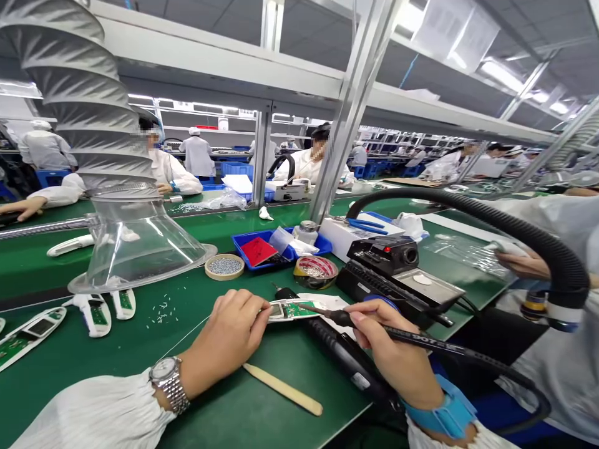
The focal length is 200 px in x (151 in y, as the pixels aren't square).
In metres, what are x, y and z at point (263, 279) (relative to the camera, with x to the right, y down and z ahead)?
(-0.078, 0.156, 0.408)

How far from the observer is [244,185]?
0.962 m

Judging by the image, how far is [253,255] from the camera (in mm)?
419

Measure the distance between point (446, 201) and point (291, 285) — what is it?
0.337 metres

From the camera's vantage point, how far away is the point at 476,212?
0.367 m

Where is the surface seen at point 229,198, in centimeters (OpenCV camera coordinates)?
(-29.9, -14.7, 79.7)

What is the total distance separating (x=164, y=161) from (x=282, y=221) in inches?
29.21

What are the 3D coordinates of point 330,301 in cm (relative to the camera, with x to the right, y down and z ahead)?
(5.3, 18.6, 37.5)

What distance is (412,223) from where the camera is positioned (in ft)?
1.946

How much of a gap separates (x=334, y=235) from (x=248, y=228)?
1.478ft

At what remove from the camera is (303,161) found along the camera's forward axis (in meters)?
1.381

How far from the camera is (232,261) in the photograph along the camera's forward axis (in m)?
0.427

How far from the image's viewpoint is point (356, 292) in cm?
39.0

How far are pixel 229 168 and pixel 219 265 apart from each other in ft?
10.904

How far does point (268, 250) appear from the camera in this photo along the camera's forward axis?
1.386 ft

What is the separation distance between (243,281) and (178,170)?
91.6cm

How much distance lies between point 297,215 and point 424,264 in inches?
22.77

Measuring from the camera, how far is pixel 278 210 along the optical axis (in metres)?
0.962
